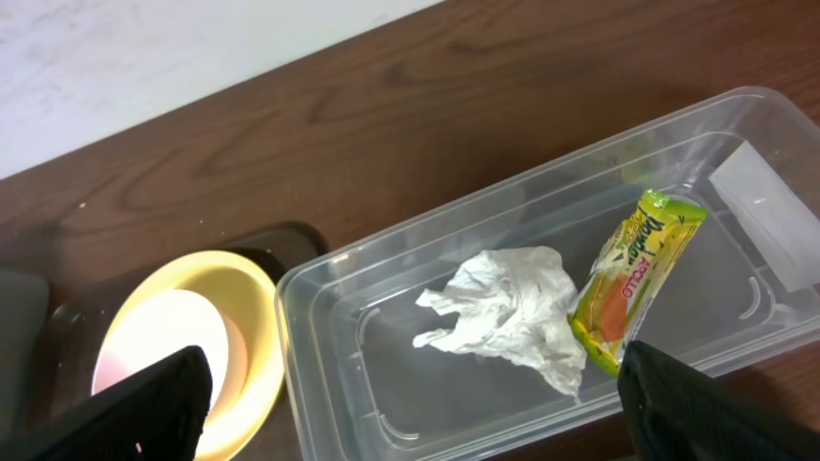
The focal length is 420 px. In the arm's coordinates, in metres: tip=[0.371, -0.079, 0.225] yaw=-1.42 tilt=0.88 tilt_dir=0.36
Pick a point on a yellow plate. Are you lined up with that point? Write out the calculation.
Yellow plate: pixel (214, 274)
Going straight down, the gripper lands at: (485, 406)
Offset right in the image ≈ -0.236 m
Offset up in the image ≈ 0.112 m
Image right, in the arm's axes = (cos(yaw), sin(yaw)) = (cos(-1.42), sin(-1.42)) = (0.150, -0.989)
Image up, in the arm's axes = (-sin(yaw), cos(yaw)) = (0.989, 0.150)
Move = offset right * image right + offset up * image up = -0.236 * (0.150, -0.989) + 0.112 * (0.989, 0.150) = (0.075, 0.250) m
Target = tip + move = (0.371, -0.079) + (0.075, 0.250) = (0.446, 0.171) m
Length of the move = sqrt(0.075^2 + 0.250^2) = 0.261 m
Lined up (within 0.02 m)? 0.261 >= 0.02, so no
